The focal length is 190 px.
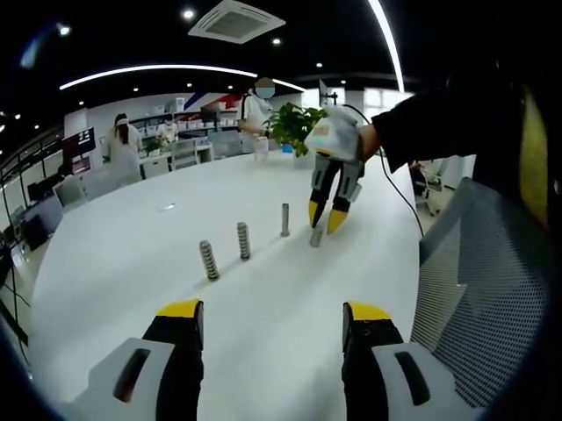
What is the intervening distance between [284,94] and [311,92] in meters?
1.00

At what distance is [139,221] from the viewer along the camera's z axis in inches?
15.31

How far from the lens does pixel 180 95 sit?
4.18 m

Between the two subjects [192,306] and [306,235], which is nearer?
[192,306]

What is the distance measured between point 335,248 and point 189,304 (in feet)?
0.81

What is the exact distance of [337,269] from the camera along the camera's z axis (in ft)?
0.81

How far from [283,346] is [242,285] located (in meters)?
0.10

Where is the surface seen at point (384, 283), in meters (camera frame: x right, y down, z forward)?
(0.147, 0.090, 0.212)

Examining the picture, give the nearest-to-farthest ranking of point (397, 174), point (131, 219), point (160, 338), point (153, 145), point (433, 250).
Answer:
point (160, 338)
point (433, 250)
point (131, 219)
point (397, 174)
point (153, 145)

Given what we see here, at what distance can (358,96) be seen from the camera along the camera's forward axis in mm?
4191

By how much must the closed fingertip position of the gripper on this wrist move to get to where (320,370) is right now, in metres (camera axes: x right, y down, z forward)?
(0.036, 0.078, 0.006)

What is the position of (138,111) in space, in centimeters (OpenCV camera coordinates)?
(-381.8, -293.9, 341.3)

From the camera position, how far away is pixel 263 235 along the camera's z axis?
336 mm

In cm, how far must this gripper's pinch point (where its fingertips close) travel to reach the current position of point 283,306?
8.9

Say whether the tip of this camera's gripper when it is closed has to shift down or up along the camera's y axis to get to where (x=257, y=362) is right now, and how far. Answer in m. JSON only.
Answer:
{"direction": "down", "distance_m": 0.074}

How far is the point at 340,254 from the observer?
0.913 ft

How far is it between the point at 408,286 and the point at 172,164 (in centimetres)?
306.1

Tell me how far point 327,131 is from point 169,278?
304 mm

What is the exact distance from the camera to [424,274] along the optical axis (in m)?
0.23

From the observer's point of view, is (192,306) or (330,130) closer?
(192,306)

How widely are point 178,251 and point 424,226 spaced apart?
8.368 ft

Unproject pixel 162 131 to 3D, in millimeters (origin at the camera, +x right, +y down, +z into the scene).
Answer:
(-2586, -1966, 3272)

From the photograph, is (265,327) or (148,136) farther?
(148,136)

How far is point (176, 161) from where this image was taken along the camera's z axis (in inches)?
99.66

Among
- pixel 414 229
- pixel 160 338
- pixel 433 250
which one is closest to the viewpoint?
pixel 160 338

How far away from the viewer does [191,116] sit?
4616 millimetres

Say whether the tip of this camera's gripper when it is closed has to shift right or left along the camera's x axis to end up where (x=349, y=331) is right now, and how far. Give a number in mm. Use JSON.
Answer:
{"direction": "right", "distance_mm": 35}
